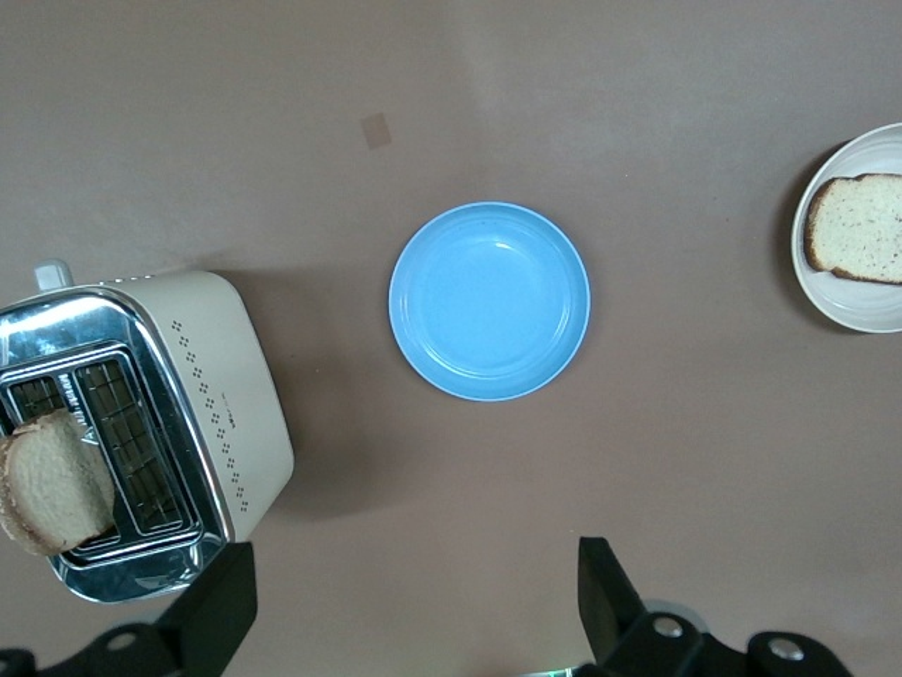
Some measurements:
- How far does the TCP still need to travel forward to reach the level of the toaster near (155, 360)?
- 9.2 in.
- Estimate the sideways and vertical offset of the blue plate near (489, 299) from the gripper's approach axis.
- Right by 1.7 in, up by 2.9 in.
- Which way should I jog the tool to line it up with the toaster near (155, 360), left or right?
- Left.
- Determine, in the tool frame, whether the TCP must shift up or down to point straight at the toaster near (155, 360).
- Up.
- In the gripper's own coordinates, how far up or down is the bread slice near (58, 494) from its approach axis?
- Down by 2.7 in.
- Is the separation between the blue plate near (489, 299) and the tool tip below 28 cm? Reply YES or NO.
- NO.
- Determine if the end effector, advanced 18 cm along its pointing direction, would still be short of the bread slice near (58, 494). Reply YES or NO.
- YES.
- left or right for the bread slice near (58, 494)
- Left.
